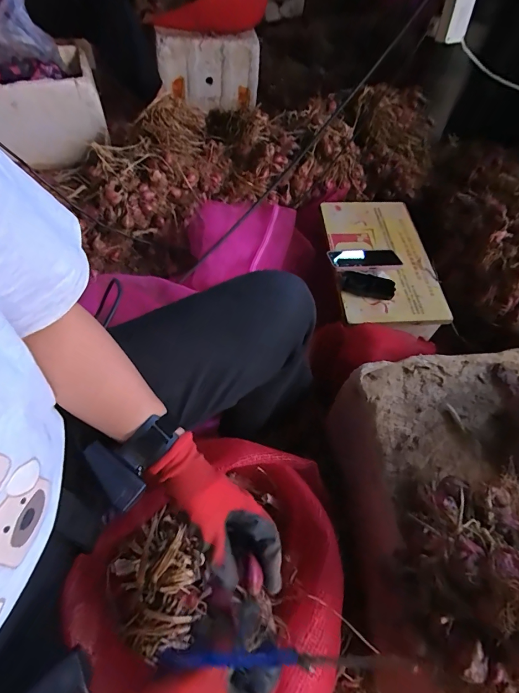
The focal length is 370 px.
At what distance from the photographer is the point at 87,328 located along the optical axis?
373mm

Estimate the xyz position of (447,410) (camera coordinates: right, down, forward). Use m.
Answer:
(0.282, 0.095, 0.560)

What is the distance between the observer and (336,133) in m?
1.056

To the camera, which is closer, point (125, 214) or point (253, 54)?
point (125, 214)

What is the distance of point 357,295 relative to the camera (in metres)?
0.842

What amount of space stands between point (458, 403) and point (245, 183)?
81.7 centimetres

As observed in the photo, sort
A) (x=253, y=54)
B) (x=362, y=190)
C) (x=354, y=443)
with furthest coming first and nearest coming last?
(x=253, y=54)
(x=362, y=190)
(x=354, y=443)

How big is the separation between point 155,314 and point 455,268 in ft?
2.769

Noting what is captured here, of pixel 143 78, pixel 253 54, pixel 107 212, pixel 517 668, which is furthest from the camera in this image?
pixel 253 54

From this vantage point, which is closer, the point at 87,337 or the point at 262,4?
the point at 87,337

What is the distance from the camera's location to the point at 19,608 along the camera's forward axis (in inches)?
11.96

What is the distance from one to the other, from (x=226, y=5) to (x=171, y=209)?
3.108 ft

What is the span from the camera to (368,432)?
572mm

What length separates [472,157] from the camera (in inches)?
51.12

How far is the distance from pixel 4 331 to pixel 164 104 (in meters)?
1.033

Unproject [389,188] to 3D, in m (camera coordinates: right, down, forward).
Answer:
(0.391, -0.479, 1.111)

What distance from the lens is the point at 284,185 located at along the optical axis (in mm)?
1070

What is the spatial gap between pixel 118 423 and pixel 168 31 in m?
1.573

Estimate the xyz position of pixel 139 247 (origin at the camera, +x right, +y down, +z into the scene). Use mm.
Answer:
(-365, -300, 1099)

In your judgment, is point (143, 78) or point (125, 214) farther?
point (143, 78)

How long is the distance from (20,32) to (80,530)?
1.428 m

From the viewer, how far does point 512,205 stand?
0.975m

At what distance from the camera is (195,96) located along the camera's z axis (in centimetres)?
152.6
